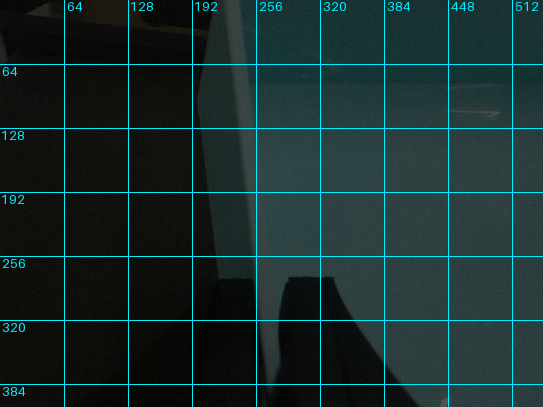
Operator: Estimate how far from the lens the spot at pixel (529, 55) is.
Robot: About 9.8 in.
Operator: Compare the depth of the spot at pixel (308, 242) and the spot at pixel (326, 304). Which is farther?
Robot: The spot at pixel (308, 242).
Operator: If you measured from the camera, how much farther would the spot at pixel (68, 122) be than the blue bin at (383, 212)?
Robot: About 19.0 in.
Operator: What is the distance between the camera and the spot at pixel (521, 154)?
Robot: About 10.2 in.
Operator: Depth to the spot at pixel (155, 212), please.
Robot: About 24.0 in.
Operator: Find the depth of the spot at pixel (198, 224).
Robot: About 24.0 in.
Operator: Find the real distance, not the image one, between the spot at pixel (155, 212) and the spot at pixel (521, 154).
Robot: About 18.7 in.
